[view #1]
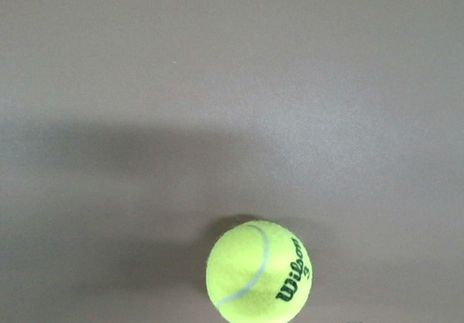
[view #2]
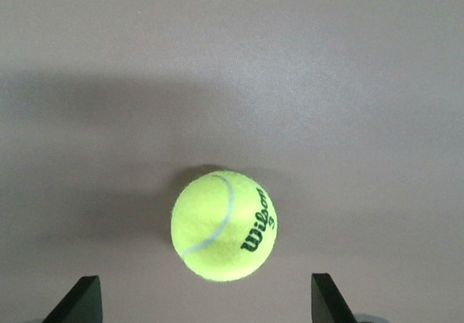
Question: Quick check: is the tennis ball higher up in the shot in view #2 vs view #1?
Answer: yes

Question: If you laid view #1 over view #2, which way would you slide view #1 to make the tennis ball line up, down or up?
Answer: up

